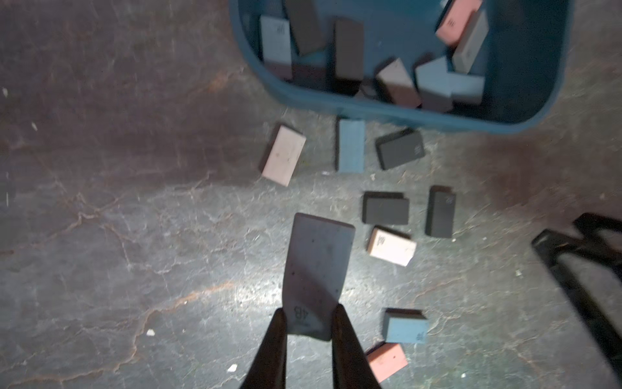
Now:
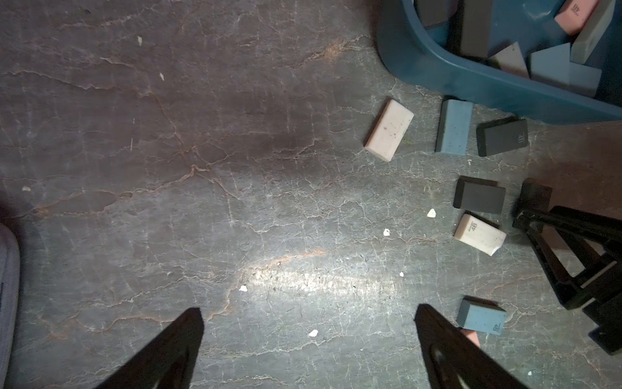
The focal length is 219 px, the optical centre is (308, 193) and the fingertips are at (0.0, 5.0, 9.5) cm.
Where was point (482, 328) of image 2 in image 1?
[405, 339]
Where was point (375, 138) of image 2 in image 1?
[268, 165]
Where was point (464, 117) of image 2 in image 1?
[357, 136]
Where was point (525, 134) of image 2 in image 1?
[421, 145]
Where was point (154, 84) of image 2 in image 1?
[26, 135]
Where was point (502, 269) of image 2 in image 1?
[421, 276]
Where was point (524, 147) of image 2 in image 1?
[424, 157]
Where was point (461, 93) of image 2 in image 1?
[349, 113]
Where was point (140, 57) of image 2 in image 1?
[8, 109]
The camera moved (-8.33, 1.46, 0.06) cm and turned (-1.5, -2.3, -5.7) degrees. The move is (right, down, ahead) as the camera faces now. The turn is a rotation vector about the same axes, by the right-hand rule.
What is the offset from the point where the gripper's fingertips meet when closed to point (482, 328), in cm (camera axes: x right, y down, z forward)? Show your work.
Same point in image 1: (405, 339)
Lens distortion: small
Corrected for the turn = (405, 339) rotated by (1.5, 2.3, 5.7) degrees = (399, 343)
Disparity in x = 399 - 482 = -83 px
Pixels from centre = 399 - 308 = 91 px
Depth = (focal length · move right - pixels from centre · move ahead) / disparity = (219 · (-8.33) - 91 · 0.06) / (-83) = (-1824.27 - 5.46) / (-83) = -1829.73 / (-83) = 22.0 cm
Right of the camera ≈ 17.6 cm
Down from the camera ≈ 12.8 cm
Offset = (right, down, depth) - fingertips = (17.6, 12.8, 22.0) - (0.0, 5.0, 9.5) = (17.6, 7.8, 12.5) cm
If I closed now, would that point be between the fingertips? no
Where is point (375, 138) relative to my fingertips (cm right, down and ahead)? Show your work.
Same point in image 1: (268, 165)
Lens distortion: small
Corrected for the turn = (268, 165) rotated by (1.5, 2.3, 5.7) degrees = (280, 156)
Disparity in x = 280 - 375 = -95 px
Pixels from centre = 280 - 308 = -28 px
Depth = (focal length · move right - pixels from centre · move ahead) / disparity = (219 · (-8.33) - (-28) · 0.06) / (-95) = (-1824.27 - (-1.68)) / (-95) = -1822.59 / (-95) = 19.2 cm
Right of the camera ≈ 5.8 cm
Down from the camera ≈ -4.5 cm
Offset = (right, down, depth) - fingertips = (5.8, -4.5, 19.2) - (0.0, 5.0, 9.5) = (5.8, -9.5, 9.7) cm
If I closed now, would that point be between the fingertips? no
